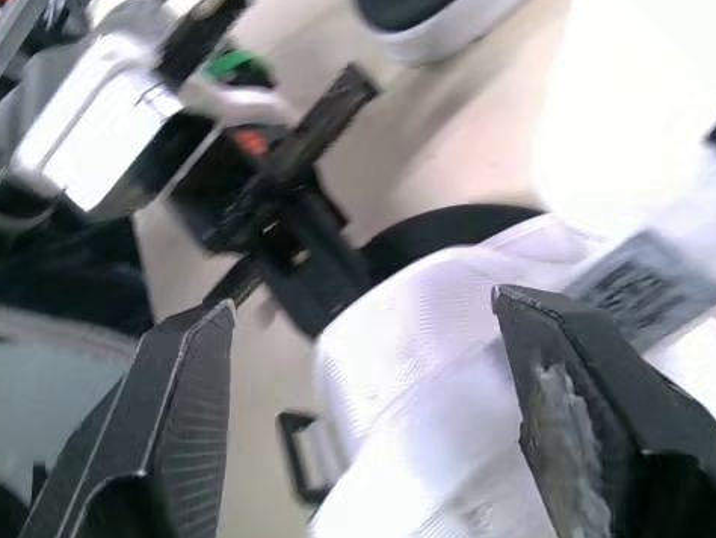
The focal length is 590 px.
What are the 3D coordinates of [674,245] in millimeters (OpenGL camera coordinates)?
(55, 4, -106)

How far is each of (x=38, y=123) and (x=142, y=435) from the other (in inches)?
5.03

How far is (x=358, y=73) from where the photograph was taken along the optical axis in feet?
0.636

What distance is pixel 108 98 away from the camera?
0.152m

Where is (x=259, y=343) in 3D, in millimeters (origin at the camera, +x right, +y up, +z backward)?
(-47, -36, -277)

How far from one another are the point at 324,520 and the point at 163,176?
0.112m

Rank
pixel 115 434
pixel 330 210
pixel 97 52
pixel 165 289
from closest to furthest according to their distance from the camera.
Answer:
1. pixel 115 434
2. pixel 97 52
3. pixel 330 210
4. pixel 165 289

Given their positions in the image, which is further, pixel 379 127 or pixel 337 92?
pixel 379 127

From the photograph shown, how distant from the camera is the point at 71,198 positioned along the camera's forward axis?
0.531ft

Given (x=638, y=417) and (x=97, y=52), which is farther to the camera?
(x=97, y=52)

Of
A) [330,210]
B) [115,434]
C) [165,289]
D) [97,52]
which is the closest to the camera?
[115,434]

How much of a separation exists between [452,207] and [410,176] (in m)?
0.042

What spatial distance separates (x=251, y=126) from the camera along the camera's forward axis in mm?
202

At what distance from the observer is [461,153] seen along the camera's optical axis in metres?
0.245

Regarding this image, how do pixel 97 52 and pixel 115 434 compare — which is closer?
pixel 115 434

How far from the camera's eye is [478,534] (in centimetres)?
12.1

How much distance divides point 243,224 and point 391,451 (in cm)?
9.5

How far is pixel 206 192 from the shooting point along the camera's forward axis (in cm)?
19.9

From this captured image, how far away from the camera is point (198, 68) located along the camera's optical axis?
0.173 metres

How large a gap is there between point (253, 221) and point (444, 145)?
9.7 centimetres

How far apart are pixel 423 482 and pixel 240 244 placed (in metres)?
0.106

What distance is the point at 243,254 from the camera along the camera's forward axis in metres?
0.205

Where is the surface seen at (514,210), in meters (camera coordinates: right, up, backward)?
(0.055, 0.020, -0.211)
